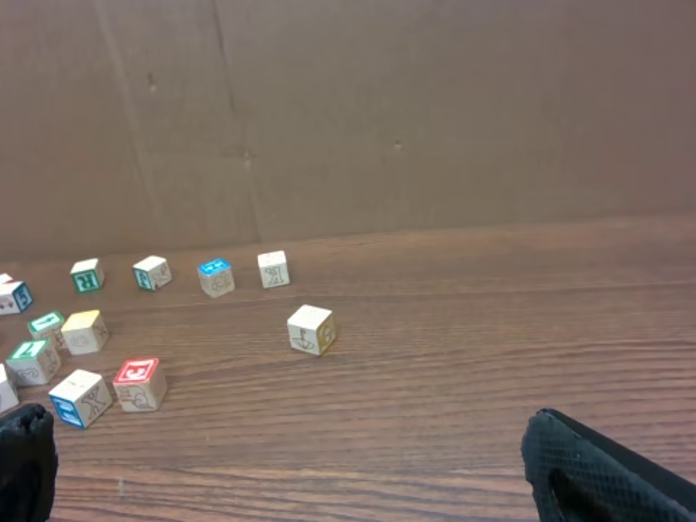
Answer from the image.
Input: Hey, which is nearer the camera, the spot at [47, 255] or the spot at [296, 487]?
Output: spot at [296, 487]
Input: From this vantage point, how far off is the spot at [319, 22]? [mm] A rough figure will do. Leave out the unit.
Output: 519
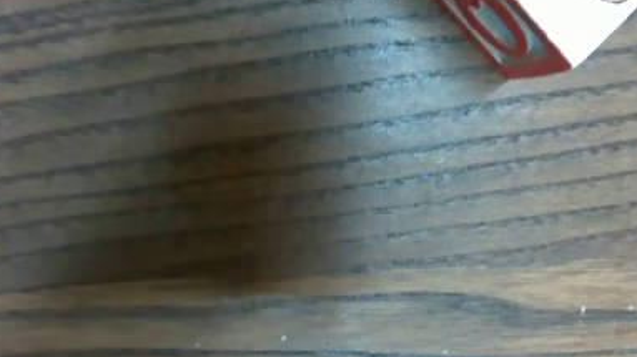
Input: From this vantage point, how far off is the spot at [582, 249]? [mm] A rough figure will do. Leave out the unit.
Output: 121
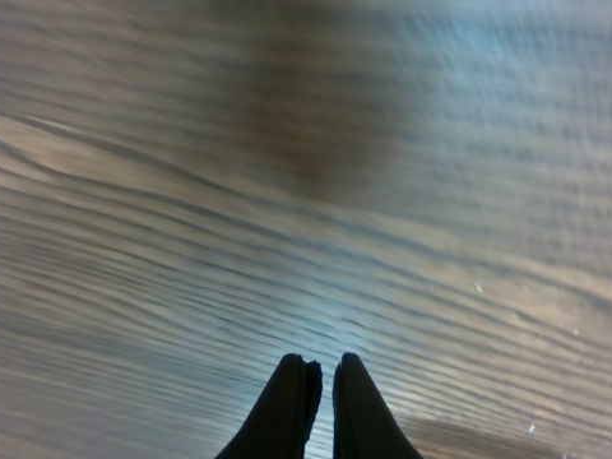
Input: From this vantage point, how far off is the spot at [228, 203]? [mm] A rough figure will do. Leave out the unit.
Output: 130
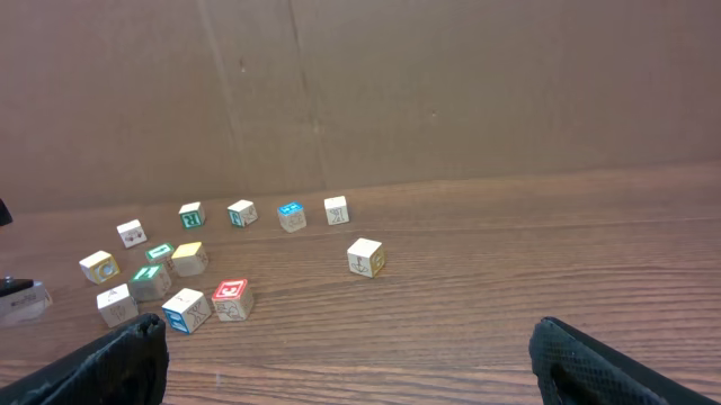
Input: From this vantage point, how far off is the spot at [163, 151]? [mm] A rough figure will do. Leave out the unit.
Output: 674
